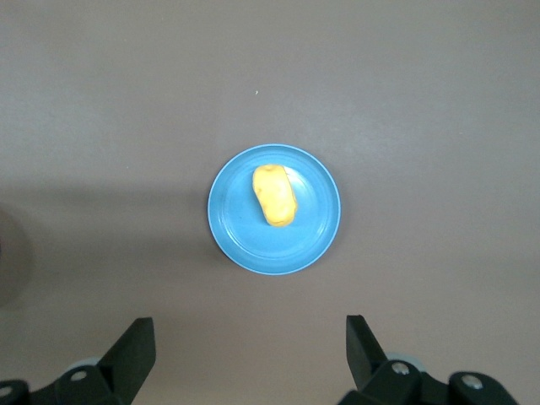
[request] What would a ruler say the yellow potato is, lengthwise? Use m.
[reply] 0.091 meters
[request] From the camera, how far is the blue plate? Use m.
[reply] 0.507 meters
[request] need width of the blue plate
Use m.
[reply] 0.199 meters
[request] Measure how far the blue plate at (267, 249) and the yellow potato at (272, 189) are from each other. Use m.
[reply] 0.106 meters
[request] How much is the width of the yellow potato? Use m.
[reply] 0.048 meters
